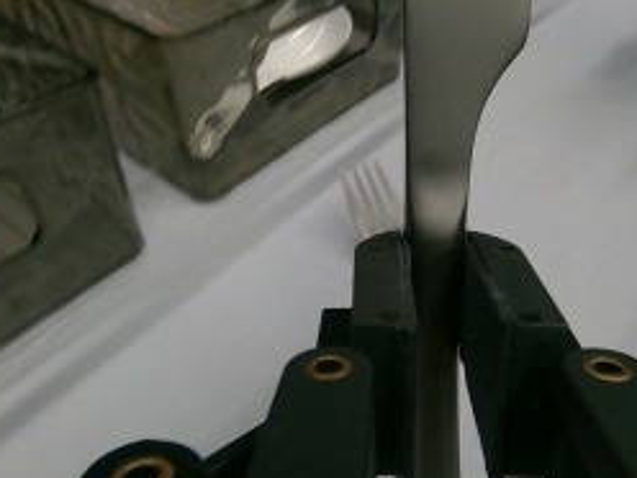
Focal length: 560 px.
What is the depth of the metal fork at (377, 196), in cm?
26.2
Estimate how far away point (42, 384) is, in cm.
18.2
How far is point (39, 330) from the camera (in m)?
0.196
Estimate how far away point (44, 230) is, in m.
0.180
